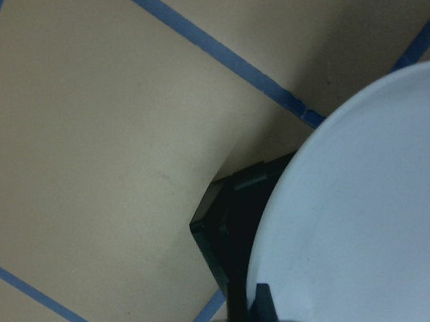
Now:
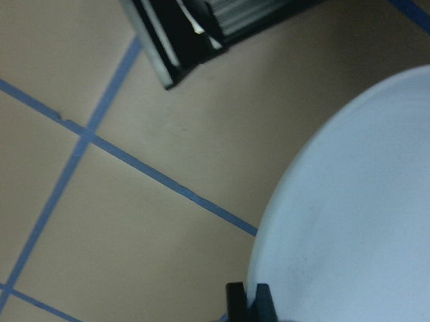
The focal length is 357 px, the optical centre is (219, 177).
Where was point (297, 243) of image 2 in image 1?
moved
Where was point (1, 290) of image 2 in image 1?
out of view
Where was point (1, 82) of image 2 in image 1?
[75, 316]
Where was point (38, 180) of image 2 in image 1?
out of view
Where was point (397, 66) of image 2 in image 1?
out of view
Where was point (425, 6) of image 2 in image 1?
out of view
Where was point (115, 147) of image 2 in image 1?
out of view
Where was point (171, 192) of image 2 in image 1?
out of view
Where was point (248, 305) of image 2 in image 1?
on the gripper
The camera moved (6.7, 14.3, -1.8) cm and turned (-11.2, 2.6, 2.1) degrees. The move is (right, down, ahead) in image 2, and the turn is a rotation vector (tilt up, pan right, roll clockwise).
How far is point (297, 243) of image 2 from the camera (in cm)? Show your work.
Same point in image 1: it moved, so can't triangulate
Estimated depth ~ 18.1 cm
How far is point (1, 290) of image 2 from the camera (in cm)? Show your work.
Same point in image 1: out of view, so can't triangulate
Estimated depth ~ 42.7 cm
